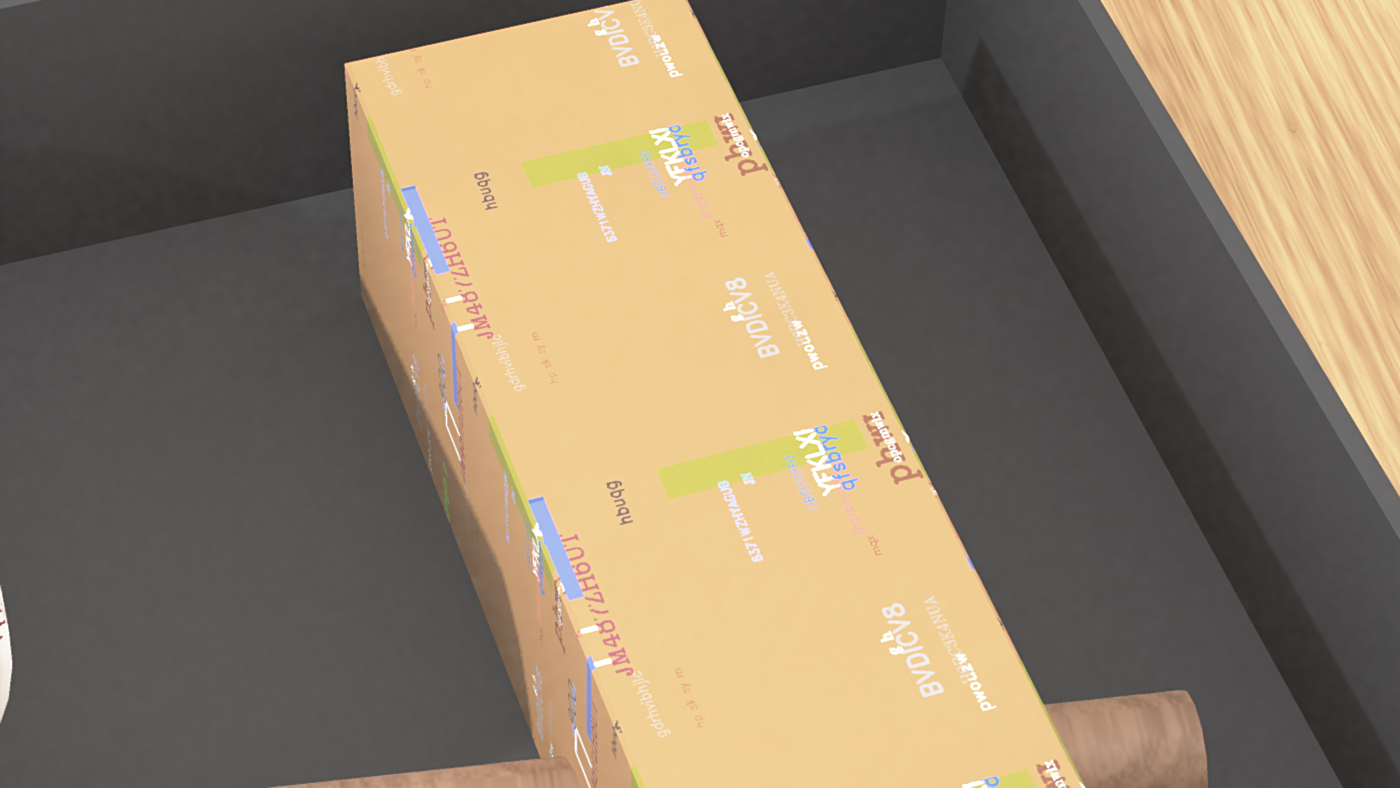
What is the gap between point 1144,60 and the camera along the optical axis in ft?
2.677

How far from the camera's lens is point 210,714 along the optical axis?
68.5 cm

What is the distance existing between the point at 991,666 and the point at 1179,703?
0.065m

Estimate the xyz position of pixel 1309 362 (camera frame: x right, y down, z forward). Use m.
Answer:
(0.113, -0.006, 0.654)

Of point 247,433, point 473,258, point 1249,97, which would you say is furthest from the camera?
point 1249,97

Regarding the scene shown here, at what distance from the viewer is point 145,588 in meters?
0.705

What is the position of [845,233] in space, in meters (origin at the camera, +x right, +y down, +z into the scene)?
(0.032, -0.035, 0.773)

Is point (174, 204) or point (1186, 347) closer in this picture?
point (1186, 347)

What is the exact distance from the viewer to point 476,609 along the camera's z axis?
703 millimetres

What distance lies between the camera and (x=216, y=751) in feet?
2.228

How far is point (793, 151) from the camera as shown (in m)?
0.790

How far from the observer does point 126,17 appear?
0.722 m

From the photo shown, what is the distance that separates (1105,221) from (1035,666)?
98mm

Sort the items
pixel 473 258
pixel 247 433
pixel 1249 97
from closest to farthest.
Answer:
pixel 473 258 → pixel 247 433 → pixel 1249 97

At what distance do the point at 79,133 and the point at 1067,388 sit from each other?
0.701ft

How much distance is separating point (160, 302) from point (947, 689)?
22.8cm

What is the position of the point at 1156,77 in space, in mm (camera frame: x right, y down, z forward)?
(105, -73, 812)

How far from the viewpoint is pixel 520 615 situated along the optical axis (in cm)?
66.3

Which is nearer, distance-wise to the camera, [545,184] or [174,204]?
[545,184]

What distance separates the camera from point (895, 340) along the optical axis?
2.470ft

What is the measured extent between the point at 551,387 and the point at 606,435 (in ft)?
0.050

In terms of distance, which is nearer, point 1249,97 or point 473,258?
point 473,258

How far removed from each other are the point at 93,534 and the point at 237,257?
0.080m
